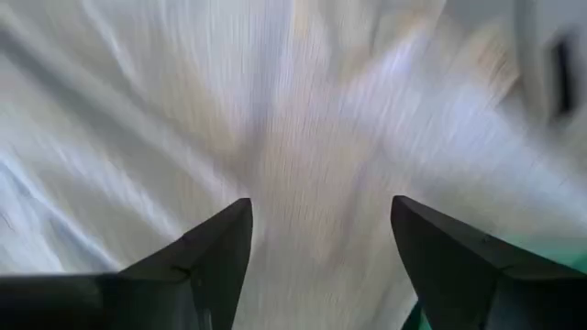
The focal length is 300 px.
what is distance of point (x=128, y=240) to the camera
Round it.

Point (x=128, y=240) sits about 15 cm away.

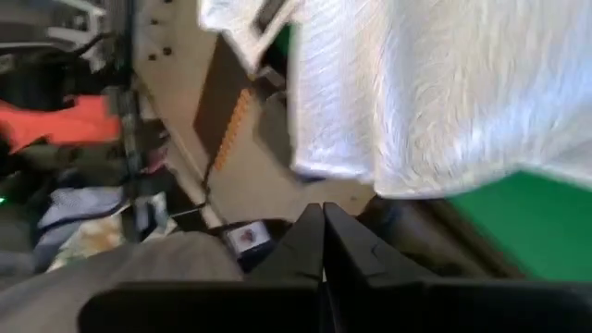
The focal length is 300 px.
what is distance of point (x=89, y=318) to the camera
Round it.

Point (x=89, y=318) sits about 3 cm away.

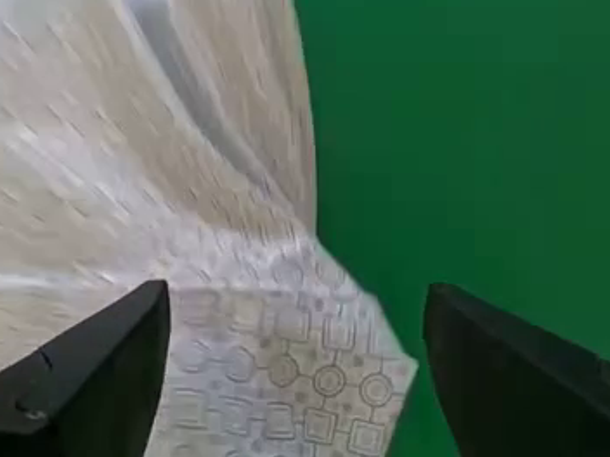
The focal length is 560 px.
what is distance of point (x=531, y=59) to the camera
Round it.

Point (x=531, y=59) sits about 17 cm away.

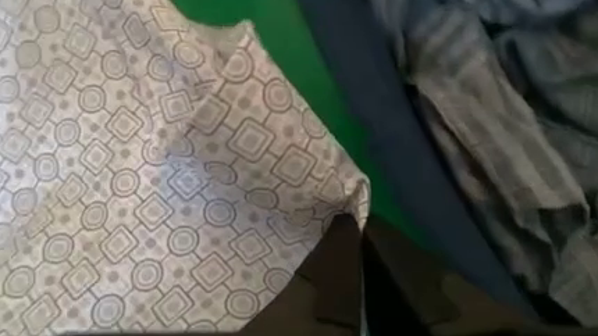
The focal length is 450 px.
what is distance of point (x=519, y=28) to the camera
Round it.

Point (x=519, y=28) sits about 27 cm away.

